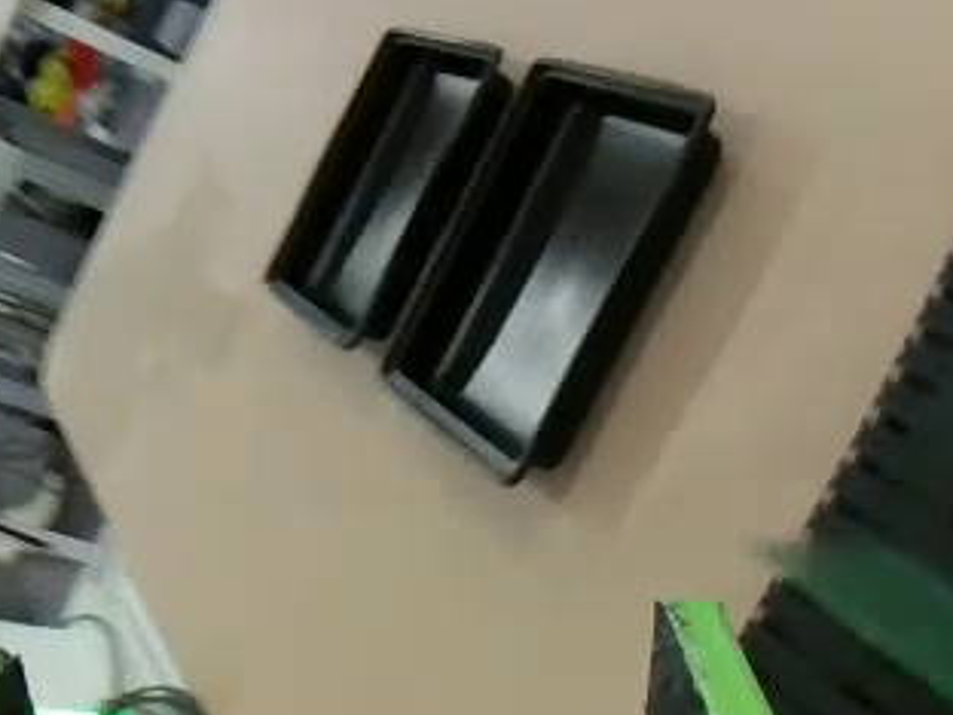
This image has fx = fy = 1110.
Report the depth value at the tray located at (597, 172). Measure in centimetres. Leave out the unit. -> 54.3
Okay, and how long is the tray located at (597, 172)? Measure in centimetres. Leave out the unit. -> 19.0
